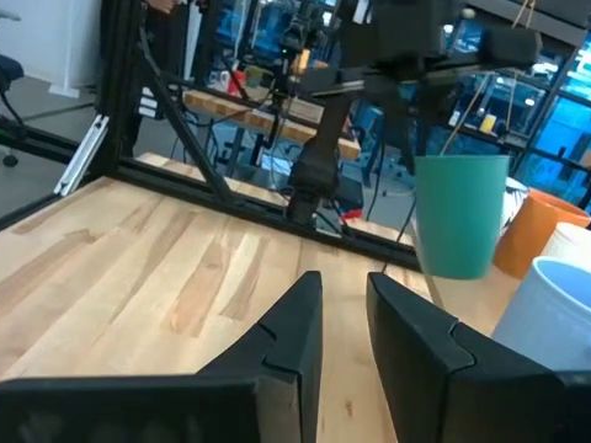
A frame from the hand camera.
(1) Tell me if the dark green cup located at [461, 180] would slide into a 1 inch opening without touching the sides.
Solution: No
